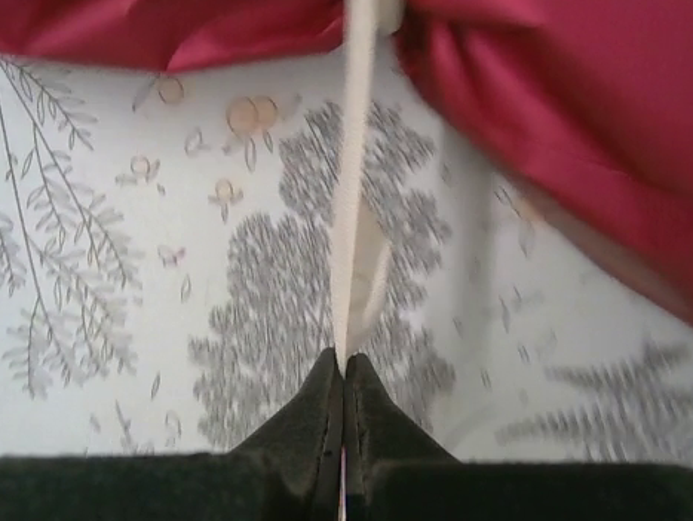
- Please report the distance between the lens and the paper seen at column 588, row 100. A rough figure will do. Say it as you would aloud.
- fourteen centimetres
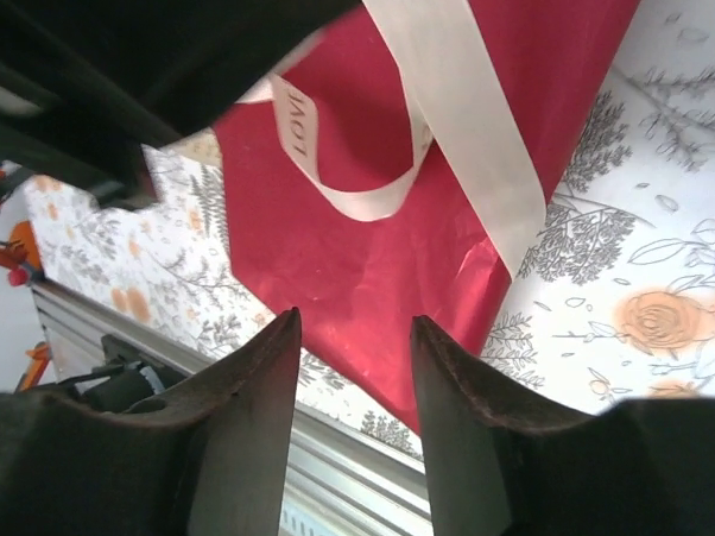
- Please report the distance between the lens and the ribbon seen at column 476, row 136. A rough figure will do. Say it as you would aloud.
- fifteen centimetres
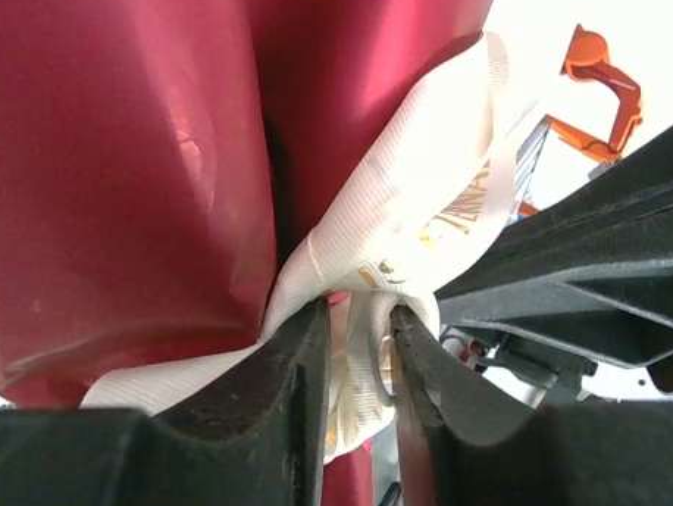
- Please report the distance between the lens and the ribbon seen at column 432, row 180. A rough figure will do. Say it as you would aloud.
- twelve centimetres
